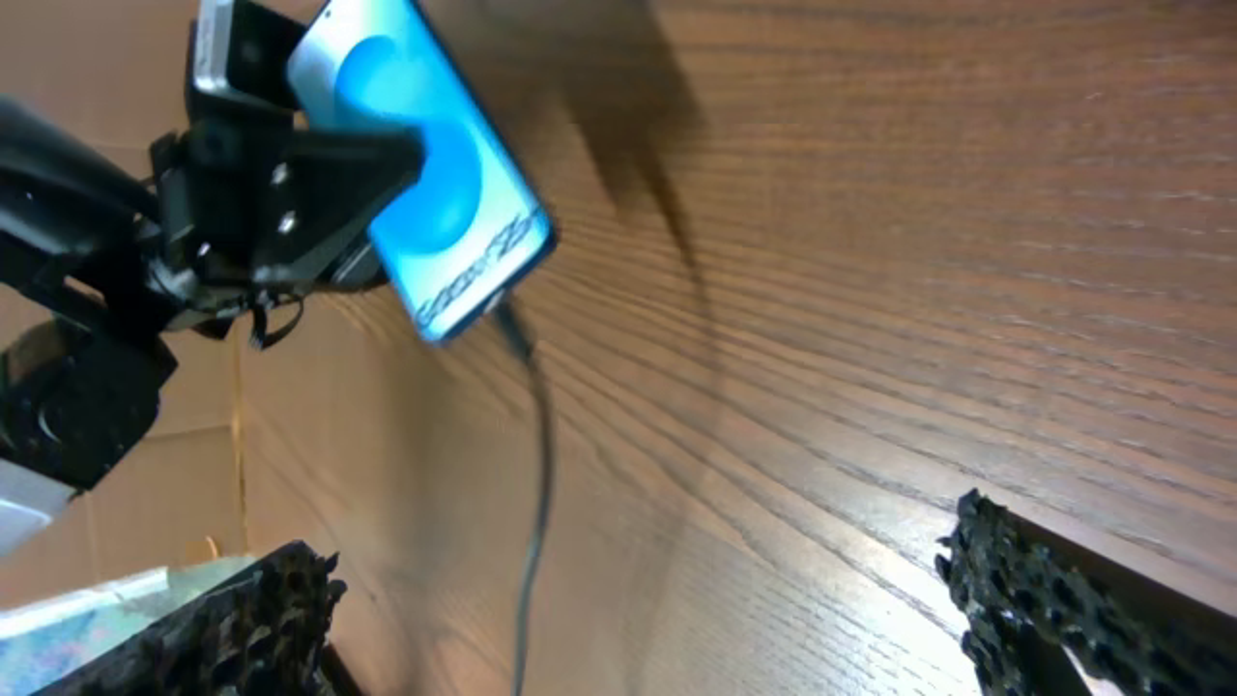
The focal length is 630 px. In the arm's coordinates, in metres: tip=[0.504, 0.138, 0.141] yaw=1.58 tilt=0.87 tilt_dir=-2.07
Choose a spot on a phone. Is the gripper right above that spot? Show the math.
Phone: at (460, 234)
Spot straight below the gripper: (953, 441)
Offset right in the image ≈ -0.152 m
Offset up in the image ≈ 0.070 m
Image right, in the arm's axes = (cos(yaw), sin(yaw)) = (cos(1.58), sin(1.58)) = (-0.009, 1.000)
Image up, in the arm's axes = (-sin(yaw), cos(yaw)) = (-1.000, -0.009)
Move = offset right × image right + offset up × image up = -0.152 × (-0.009, 1.000) + 0.070 × (-1.000, -0.009) = (-0.069, -0.153) m
New position = tip + move = (0.504, 0.138) + (-0.069, -0.153) = (0.435, -0.015) m
Distance to move = √((-0.069)² + (-0.153)²) = 0.168 m
Lined up (within 0.02 m)? 0.168 ≥ 0.02, so no
